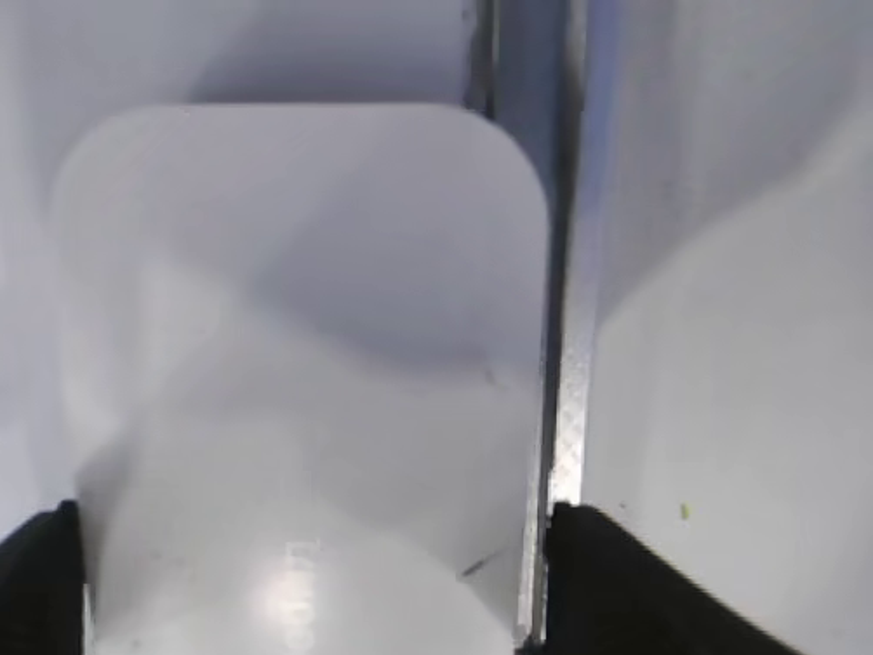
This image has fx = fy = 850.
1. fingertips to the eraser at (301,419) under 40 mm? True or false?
true
